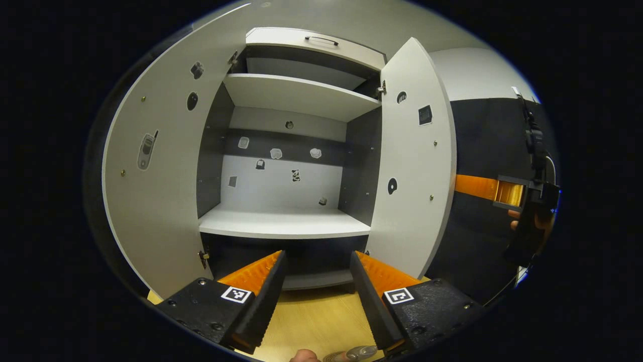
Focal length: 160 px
1. which is nearer, the point at (x=396, y=143) or the point at (x=333, y=225)
The point at (x=396, y=143)
2. Which is farther out, the point at (x=452, y=238) or the point at (x=259, y=93)?
The point at (x=452, y=238)
3. What's the camera's distance to the point at (x=318, y=220)? Round it.
18 inches
4. What's the distance from my viewpoint to the point at (x=195, y=164)? Round it.
10 inches
